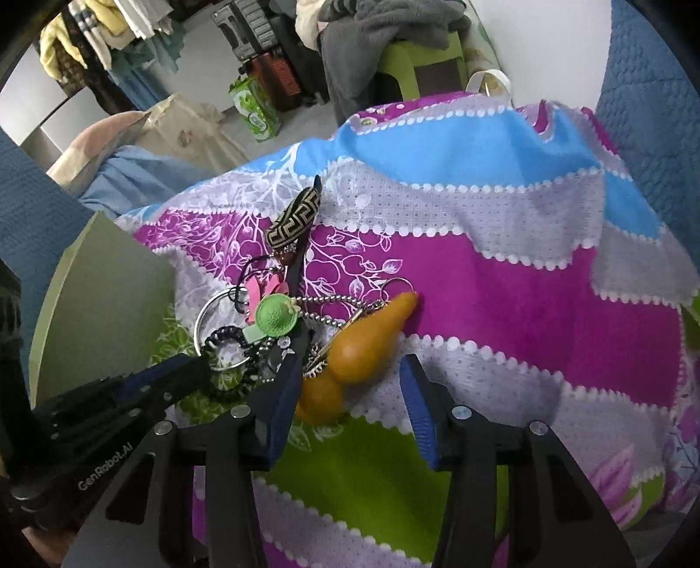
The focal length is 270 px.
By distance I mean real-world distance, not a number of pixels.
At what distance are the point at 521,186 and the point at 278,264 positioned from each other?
0.18 metres

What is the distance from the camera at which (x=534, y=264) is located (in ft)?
0.42

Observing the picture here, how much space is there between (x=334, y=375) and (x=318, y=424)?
0.089 ft

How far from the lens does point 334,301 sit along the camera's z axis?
0.16 meters

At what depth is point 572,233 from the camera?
0.11 m

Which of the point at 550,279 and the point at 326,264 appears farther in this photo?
the point at 326,264

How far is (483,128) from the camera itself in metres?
0.15

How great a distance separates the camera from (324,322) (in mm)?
154

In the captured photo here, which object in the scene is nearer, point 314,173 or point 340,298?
point 340,298

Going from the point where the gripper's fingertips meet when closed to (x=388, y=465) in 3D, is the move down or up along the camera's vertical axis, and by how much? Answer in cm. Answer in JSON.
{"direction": "down", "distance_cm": 4.8}

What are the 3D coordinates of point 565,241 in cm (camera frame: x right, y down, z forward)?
(12.5, -2.9, 11.4)

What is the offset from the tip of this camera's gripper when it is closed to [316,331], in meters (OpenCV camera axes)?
(-0.019, -0.013, 0.026)

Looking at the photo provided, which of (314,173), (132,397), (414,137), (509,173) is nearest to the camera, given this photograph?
(132,397)

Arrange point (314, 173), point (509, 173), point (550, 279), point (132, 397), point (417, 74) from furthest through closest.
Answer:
point (417, 74)
point (314, 173)
point (509, 173)
point (550, 279)
point (132, 397)

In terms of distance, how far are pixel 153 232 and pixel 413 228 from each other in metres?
0.28

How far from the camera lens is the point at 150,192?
43.4cm

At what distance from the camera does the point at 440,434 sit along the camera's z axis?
64mm

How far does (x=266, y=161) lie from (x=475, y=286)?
0.782ft

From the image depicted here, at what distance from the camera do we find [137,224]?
1.026ft

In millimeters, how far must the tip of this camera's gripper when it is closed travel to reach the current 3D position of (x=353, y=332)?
18

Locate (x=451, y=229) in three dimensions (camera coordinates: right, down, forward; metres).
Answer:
(0.061, -0.037, 0.147)

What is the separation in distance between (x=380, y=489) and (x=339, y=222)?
0.534 feet

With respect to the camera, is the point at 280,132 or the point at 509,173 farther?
the point at 280,132

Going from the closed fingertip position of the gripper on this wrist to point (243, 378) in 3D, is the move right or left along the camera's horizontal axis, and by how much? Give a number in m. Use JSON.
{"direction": "left", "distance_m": 0.064}

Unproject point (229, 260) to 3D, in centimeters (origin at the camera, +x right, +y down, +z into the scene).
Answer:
(-9.4, -2.5, 19.9)

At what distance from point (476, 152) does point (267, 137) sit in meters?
1.34

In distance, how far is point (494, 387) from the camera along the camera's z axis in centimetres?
10.4
